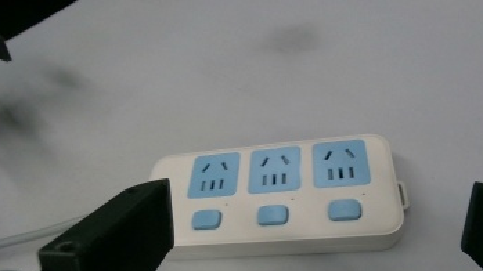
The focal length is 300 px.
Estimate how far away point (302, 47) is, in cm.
30.7
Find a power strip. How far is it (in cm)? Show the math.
Position in the image: (295, 197)
Edges: (275, 144), (285, 253)
Apparent size = √((285 - 275)² + (253 - 144)²) = 109 px
Physical size ≈ 7.2 cm
Distance = focal length × physical size / apparent size = 300 × 7.2 / 109 = 19.8 cm
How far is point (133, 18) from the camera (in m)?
0.422
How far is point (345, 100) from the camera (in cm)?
25.7
